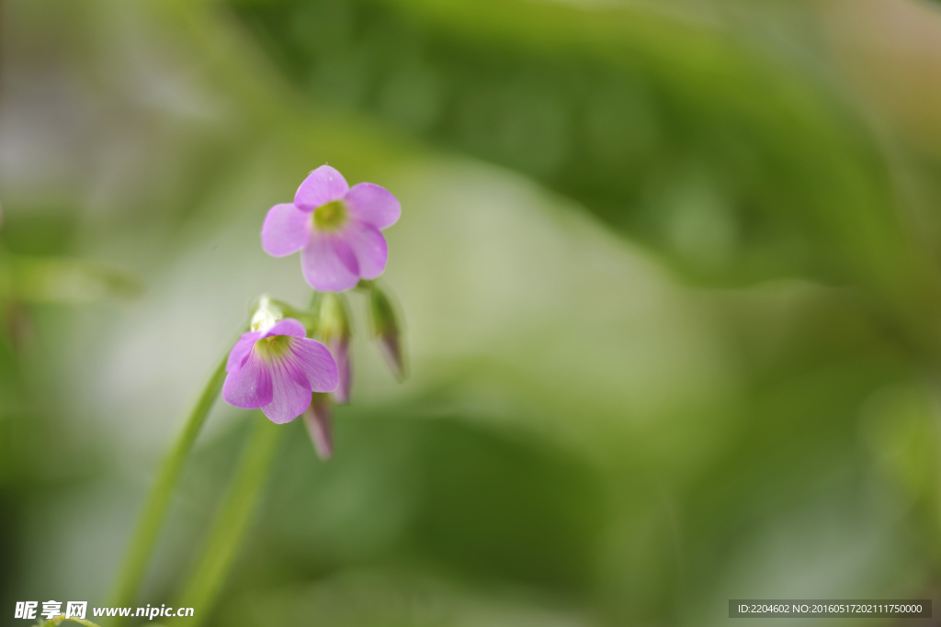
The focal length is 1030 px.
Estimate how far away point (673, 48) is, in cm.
17.7
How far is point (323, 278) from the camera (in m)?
0.12
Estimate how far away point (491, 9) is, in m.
0.17
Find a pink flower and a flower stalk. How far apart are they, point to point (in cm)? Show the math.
Pink flower: pixel (334, 229), depth: about 12.3 cm
Flower stalk: pixel (164, 496), depth: about 13.0 cm
Gap across the image: about 4.0 cm
Depth gap = 13.0 - 12.3 = 0.7 cm
Distance = sqrt(gap across the image^2 + depth gap^2) = sqrt(4.0^2 + 0.7^2) = 4.1 cm
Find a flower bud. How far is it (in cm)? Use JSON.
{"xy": [337, 339], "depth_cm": 13.1}
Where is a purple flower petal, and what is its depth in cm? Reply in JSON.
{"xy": [287, 391], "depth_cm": 11.5}
